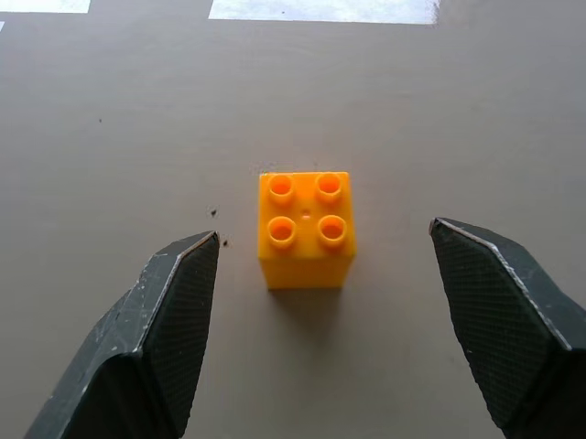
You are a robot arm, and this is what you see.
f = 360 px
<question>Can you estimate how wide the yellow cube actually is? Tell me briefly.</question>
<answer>Side to side, the width of the yellow cube is about 2.9 centimeters.</answer>
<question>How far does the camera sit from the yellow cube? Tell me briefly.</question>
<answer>From where the picture was taken, the yellow cube is about 11.2 centimeters away.</answer>
